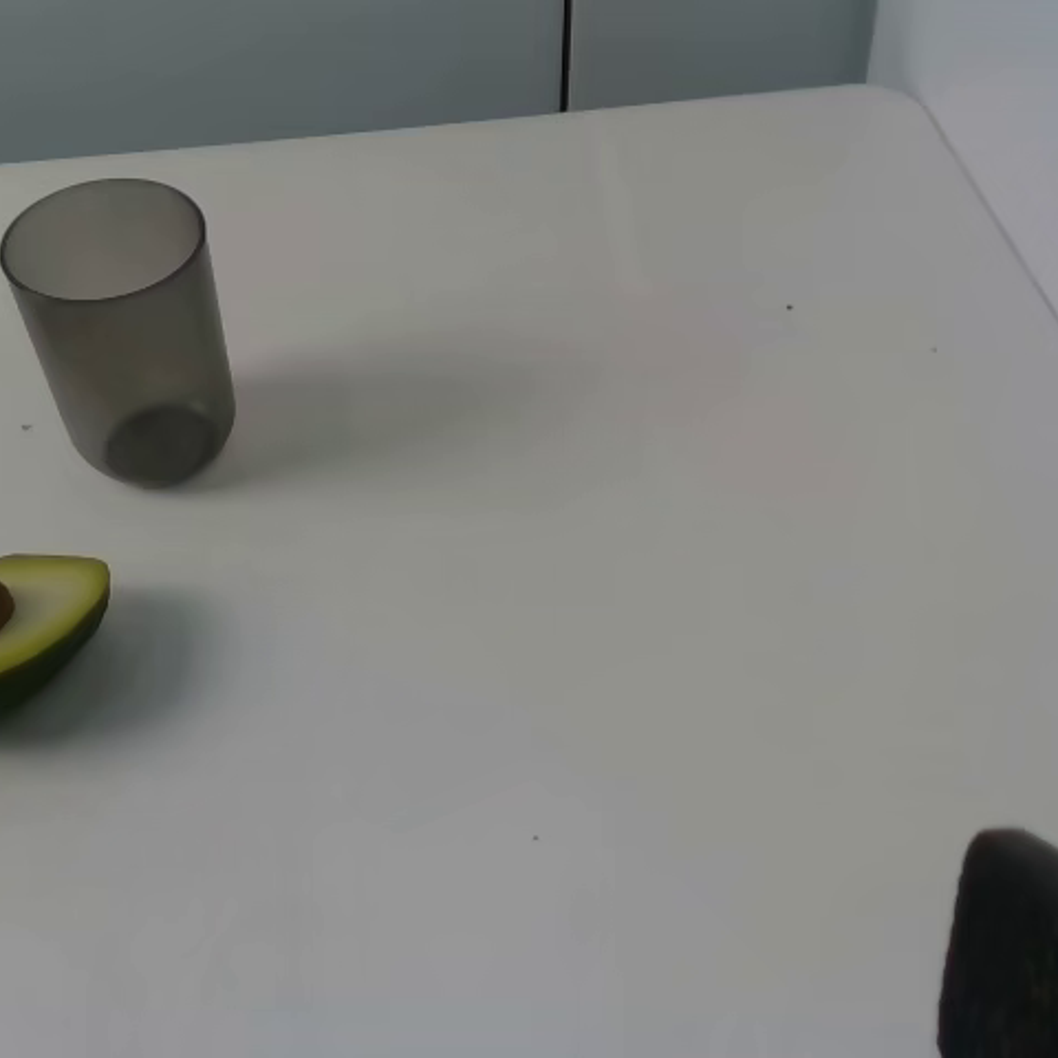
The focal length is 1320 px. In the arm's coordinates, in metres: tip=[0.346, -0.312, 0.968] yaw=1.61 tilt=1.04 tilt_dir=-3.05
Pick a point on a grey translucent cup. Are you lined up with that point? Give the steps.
Grey translucent cup: at (120, 331)
Going straight down, the gripper lands: below the picture
Error right in the picture ~ -0.108 m
Error up in the picture ~ 0.269 m
Picture right, in the arm's axes = (cos(yaw), sin(yaw)) = (cos(1.61), sin(1.61)) = (-0.039, 0.999)
Picture up, in the arm's axes = (-sin(yaw), cos(yaw)) = (-0.999, -0.039)
Move = error right * picture right + error up * picture up = -0.108 * (-0.039, 0.999) + 0.269 * (-0.999, -0.039) = (-0.265, -0.118) m
Goal = tip + move = (0.346, -0.312) + (-0.265, -0.118) = (0.081, -0.430) m
Length of the move = sqrt((-0.265)**2 + (-0.118)**2) = 0.290 m
Lined up (within 0.02 m)? 0.290 >= 0.02, so no
